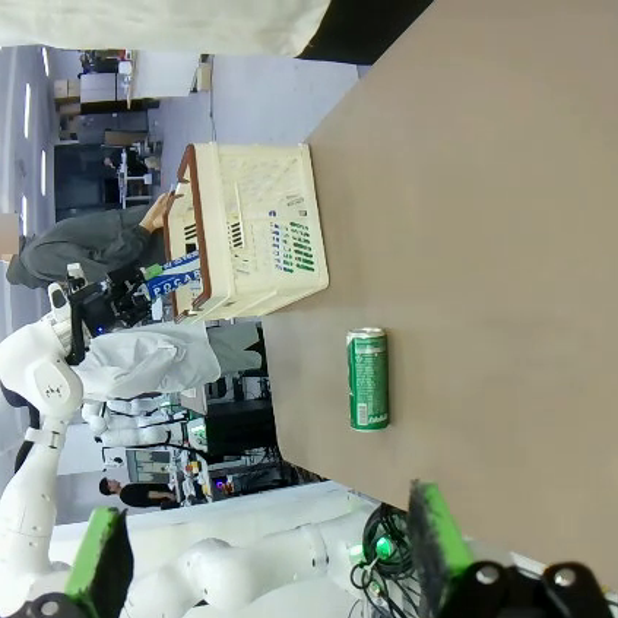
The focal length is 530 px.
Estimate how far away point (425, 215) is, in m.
0.56
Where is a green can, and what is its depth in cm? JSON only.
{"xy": [370, 377], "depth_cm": 67.1}
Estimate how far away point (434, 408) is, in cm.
60.0
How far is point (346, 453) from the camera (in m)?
0.85
